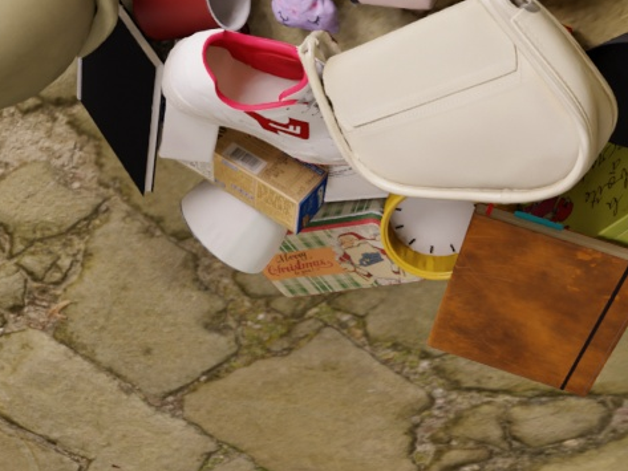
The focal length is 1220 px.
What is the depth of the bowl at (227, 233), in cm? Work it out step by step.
Opposite edges: (182, 198), (275, 255)
Actual size ≈ 11.4 cm
Size in pixels = √((275 - 182)² + (255 - 198)²) = 109 px
Distance from the camera = focal length × actual size / size in pixels = 1220 × 11.4 / 109 = 127.6 cm
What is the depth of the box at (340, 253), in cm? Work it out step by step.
Opposite edges: (263, 271), (417, 279)
Actual size ≈ 17.0 cm
Size in pixels = √((417 - 263)² + (279 - 271)²) = 154 px
Distance from the camera = focal length × actual size / size in pixels = 1220 × 17.0 / 154 = 134.7 cm
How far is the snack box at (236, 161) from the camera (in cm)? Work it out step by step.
Opposite edges: (162, 133), (322, 206)
Actual size ≈ 17.8 cm
Size in pixels = √((322 - 162)² + (206 - 133)²) = 176 px
Distance from the camera = focal length × actual size / size in pixels = 1220 × 17.8 / 176 = 123.4 cm
